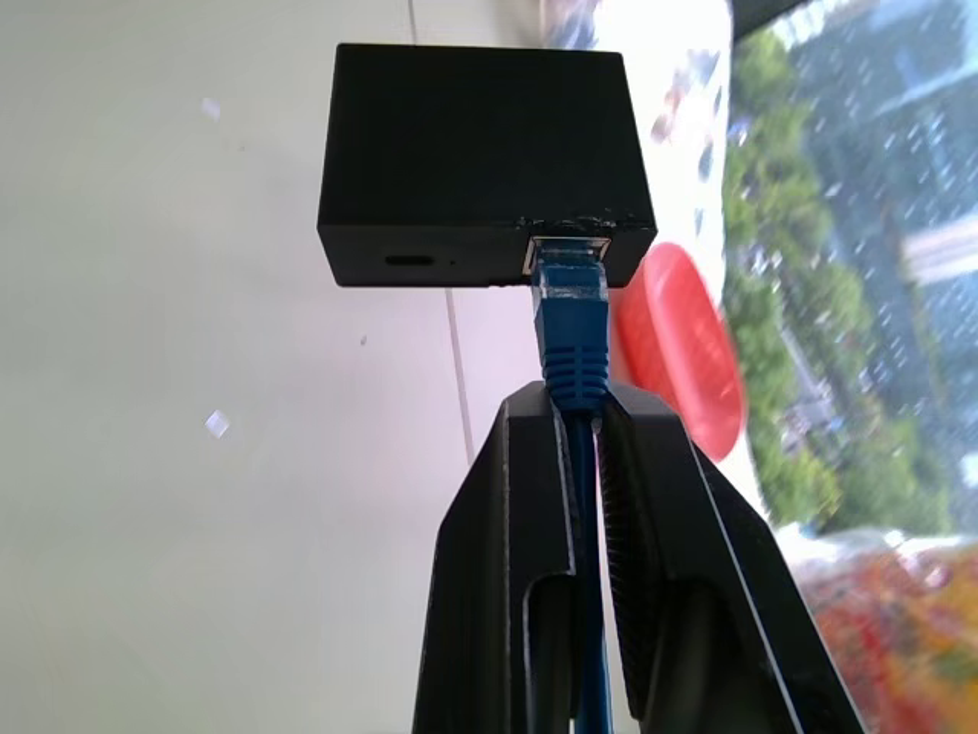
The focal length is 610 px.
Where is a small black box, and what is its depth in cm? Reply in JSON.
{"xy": [466, 153], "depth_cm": 10.7}
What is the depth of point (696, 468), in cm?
6.9
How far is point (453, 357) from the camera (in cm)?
26.4
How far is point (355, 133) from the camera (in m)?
0.11
